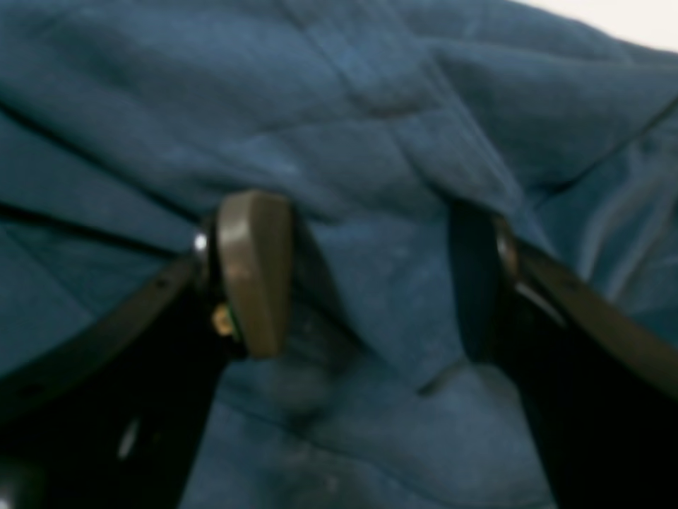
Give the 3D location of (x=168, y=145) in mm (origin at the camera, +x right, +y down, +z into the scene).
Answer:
(-44, -28, 104)

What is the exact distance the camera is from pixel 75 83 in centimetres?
10.3

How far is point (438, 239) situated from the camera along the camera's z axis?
10.9 cm

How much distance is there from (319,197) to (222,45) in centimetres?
4.3

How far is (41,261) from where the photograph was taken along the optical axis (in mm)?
122

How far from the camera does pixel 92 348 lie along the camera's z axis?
0.212ft

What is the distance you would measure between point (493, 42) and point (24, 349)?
0.161m

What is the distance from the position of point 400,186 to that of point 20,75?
0.100 m

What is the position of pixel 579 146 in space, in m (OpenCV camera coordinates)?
(0.067, -0.030, 0.102)

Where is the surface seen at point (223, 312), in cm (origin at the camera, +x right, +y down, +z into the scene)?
(-2.5, 1.3, 8.8)

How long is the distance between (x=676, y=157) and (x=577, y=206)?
1.26 inches

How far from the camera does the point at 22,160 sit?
0.112 m

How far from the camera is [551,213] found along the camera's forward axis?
0.357 ft

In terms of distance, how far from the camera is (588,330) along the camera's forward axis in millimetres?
61

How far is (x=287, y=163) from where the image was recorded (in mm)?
103

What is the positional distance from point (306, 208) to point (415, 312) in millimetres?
42

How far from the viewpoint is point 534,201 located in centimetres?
10.9
